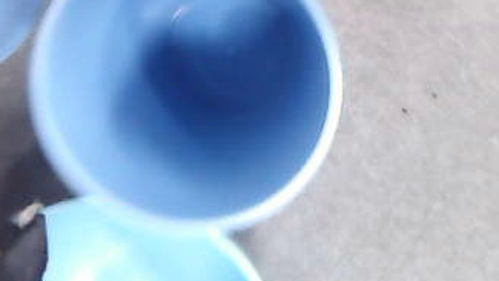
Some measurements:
<question>For the next grasp on the cup located at (185,65), shift left or shift right? Reply in plain English.</question>
<answer>I'm going with left.</answer>
<question>What advance is still needed to bring the fingertips level with the cup located at (185,65)? Reply in plain English.</question>
<answer>Something like 16.9 centimeters.</answer>
